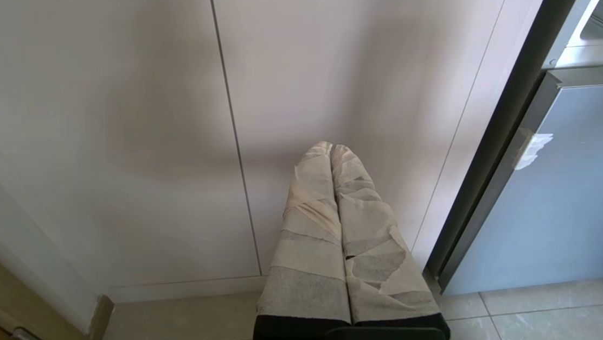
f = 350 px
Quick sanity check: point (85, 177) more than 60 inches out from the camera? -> No
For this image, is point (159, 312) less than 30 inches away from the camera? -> No
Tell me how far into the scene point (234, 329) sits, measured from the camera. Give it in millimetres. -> ~1104 millimetres
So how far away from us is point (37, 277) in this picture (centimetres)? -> ~78.2 centimetres
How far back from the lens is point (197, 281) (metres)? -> ~1.088 metres
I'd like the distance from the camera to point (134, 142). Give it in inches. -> ~27.1 inches
